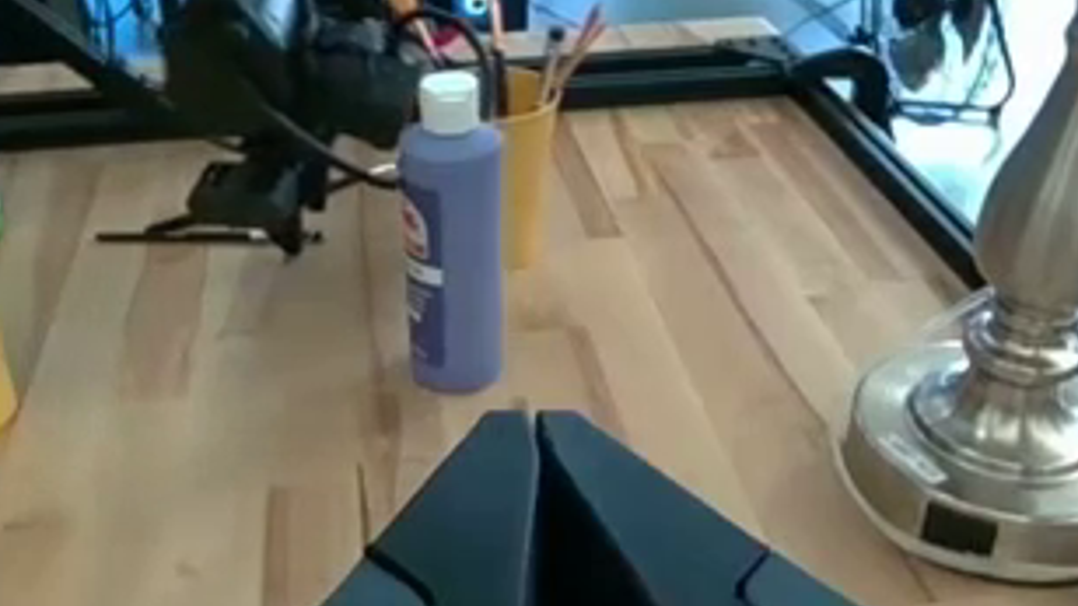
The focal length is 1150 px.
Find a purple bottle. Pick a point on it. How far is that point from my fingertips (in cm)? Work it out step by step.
Where the fingertips would meet: at (555, 476), depth ~ 10.9 cm
Purple bottle: at (446, 148), depth ~ 52.8 cm
Forward = object depth - fingertip depth = 52.8 - 10.9 = 41.9 cm
Right of the fingertips ~ -1.0 cm
Down from the fingertips ~ -8.0 cm
Straight-line distance = sqrt(forward**2 + right**2 + down**2) = sqrt(41.9**2 + (-1.0)**2 + (-8.0)**2) = 42.7 cm
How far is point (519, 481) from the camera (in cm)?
8.8
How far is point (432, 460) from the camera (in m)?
0.550
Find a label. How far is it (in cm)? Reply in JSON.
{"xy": [425, 229], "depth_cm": 55.0}
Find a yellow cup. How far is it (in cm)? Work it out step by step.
Position in the image: (526, 89)
Edges: (525, 68), (525, 267)
Apparent span = 267 - 68 = 199 px
Actual span ~ 11.9 cm
Distance = focal length * actual span / apparent span = 1150 * 11.9 / 199 = 68.8 cm
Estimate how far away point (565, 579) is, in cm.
9.1
